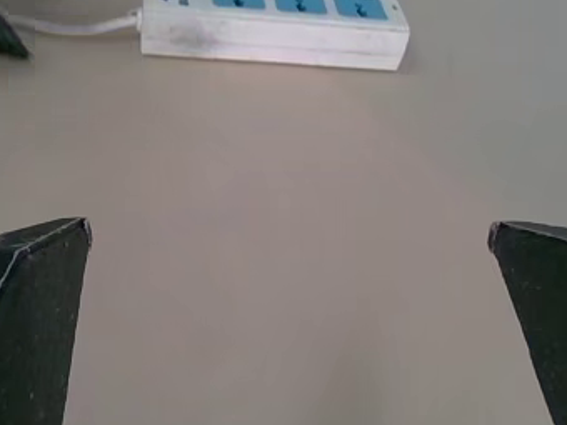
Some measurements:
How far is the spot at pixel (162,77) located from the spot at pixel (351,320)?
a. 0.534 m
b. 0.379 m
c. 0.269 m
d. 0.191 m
d

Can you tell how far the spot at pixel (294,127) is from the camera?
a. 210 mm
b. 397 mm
b

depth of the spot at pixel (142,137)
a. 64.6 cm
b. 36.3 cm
b

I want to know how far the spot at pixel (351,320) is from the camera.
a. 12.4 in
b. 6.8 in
a

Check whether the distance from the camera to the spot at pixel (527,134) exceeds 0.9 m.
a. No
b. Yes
a

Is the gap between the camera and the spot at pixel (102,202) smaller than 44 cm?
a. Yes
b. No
a

